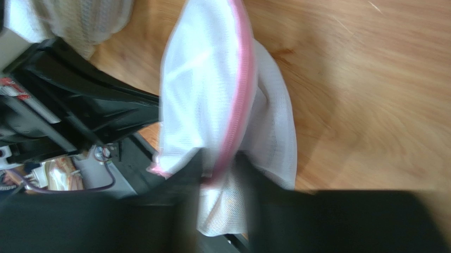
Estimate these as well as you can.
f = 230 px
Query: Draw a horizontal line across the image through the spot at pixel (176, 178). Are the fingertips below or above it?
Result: Above.
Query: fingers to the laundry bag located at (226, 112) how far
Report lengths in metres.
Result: Roughly 0.039 m.
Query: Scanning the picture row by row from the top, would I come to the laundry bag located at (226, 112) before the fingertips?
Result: Yes.
